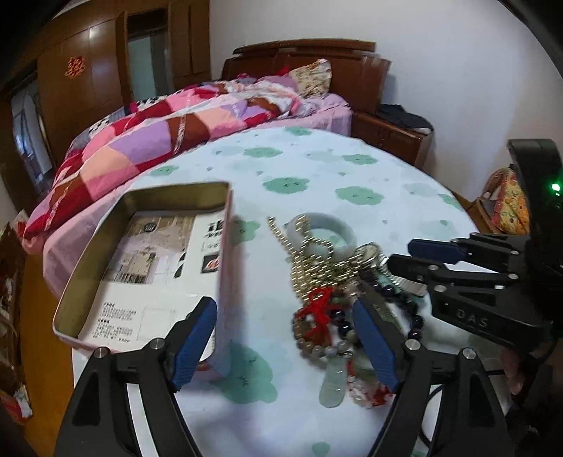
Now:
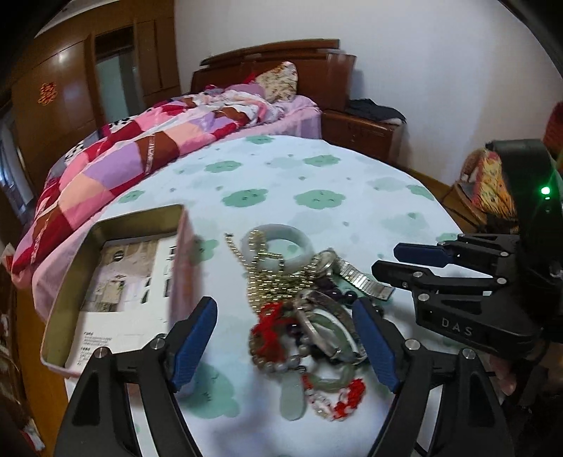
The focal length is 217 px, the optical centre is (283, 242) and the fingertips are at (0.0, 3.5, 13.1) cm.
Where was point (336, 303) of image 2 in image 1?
[377, 295]
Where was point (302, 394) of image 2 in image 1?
[344, 381]
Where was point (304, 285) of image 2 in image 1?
[349, 274]
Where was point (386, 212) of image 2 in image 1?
[420, 216]
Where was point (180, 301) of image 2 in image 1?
[225, 277]
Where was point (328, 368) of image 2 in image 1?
[365, 358]
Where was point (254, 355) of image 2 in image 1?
[298, 339]
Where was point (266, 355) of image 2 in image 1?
[312, 339]
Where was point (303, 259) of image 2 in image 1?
[346, 250]
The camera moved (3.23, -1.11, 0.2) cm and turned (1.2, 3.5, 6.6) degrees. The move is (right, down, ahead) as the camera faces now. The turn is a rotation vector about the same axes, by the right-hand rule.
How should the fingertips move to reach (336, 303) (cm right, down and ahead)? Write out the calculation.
Match in image 1: (377, 295)
Lens distortion: too large to triangulate
Depth ≈ 17.7 cm
Right of the camera ≈ 4.5 cm
Down from the camera ≈ 5.3 cm
Offset = (right, down, depth) − fingertips = (4.5, 5.3, 17.7) − (0.0, 3.5, 13.1) = (4.5, 1.8, 4.6) cm
Is that point where the fingertips would close? no
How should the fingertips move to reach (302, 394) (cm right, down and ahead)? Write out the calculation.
Match in image 1: (344, 381)
Lens distortion: too large to triangulate
Depth ≈ 12.0 cm
Right of the camera ≈ 1.2 cm
Down from the camera ≈ 10.4 cm
Offset = (right, down, depth) − fingertips = (1.2, 10.4, 12.0) − (0.0, 3.5, 13.1) = (1.2, 6.9, -1.1) cm
Is that point where the fingertips would close? no
